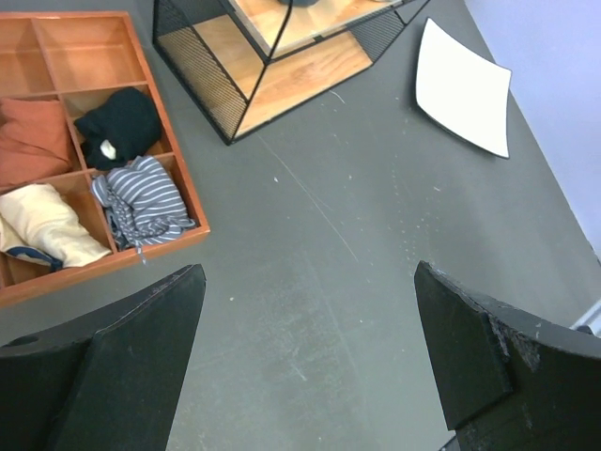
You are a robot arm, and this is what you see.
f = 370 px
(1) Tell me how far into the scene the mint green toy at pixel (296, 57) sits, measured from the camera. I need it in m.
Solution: no mint green toy in view
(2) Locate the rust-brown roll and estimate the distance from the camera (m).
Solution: (33, 141), 0.332 metres
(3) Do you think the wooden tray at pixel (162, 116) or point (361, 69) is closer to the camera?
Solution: wooden tray at pixel (162, 116)
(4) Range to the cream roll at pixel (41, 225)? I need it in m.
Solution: 0.312
